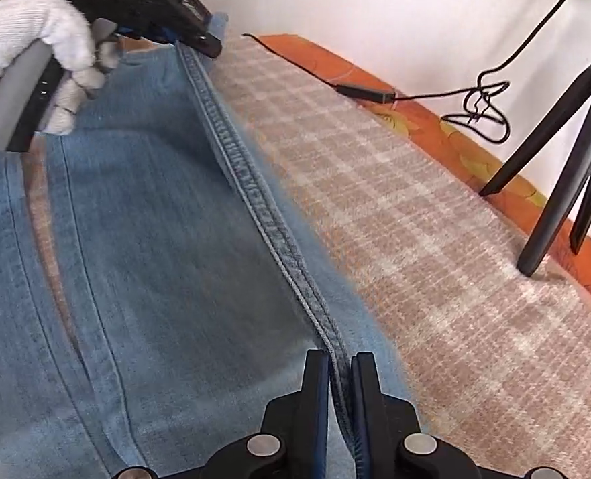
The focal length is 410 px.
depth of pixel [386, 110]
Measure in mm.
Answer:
Close to 414 millimetres.
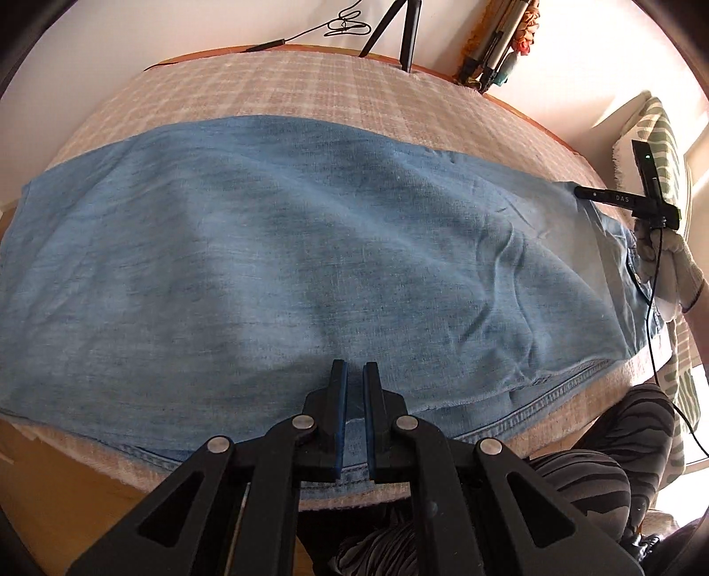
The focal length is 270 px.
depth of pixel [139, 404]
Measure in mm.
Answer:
Close to 98 millimetres.
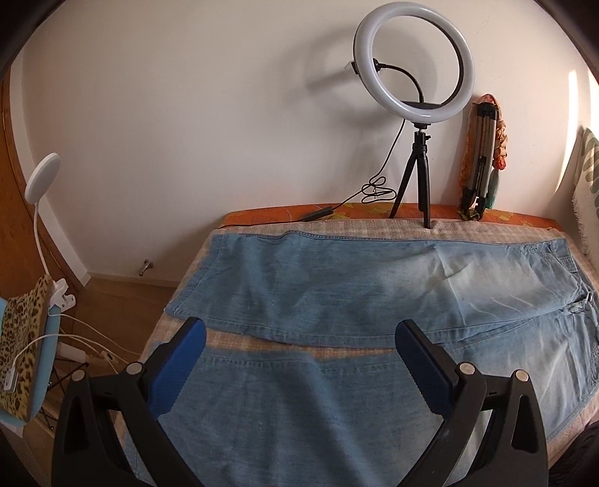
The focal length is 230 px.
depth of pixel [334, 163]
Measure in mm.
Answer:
Close to 523 millimetres.
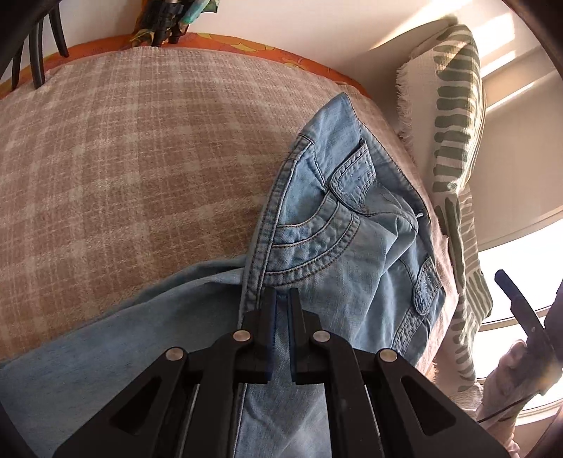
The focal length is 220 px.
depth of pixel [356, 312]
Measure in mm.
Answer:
Close to 133 millimetres.
